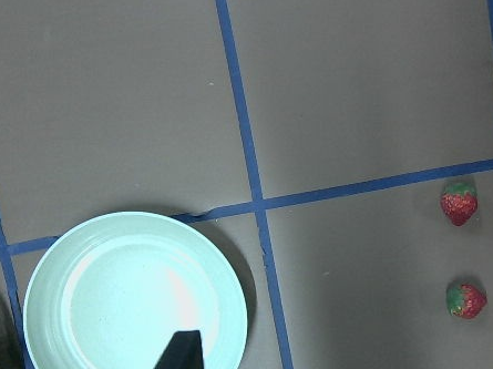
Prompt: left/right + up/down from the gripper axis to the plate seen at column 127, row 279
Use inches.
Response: The gripper should go 7.4 in to the left and 3.1 in down.

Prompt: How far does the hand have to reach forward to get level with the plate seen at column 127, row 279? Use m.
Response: Approx. 0.284 m.

